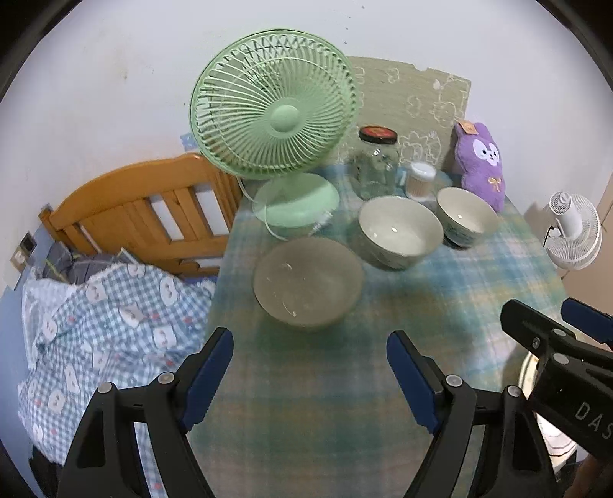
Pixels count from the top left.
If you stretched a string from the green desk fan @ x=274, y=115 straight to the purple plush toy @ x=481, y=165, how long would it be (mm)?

They're about 456 millimeters apart.

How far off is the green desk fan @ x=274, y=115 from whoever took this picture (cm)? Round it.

Depth: 22 centimeters.

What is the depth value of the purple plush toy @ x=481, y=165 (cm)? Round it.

38 centimeters or so.

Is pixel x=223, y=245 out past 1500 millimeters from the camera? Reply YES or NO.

NO

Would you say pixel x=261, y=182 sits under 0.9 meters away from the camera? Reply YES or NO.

YES

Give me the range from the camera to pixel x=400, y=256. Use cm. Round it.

Looks like 28 centimeters.

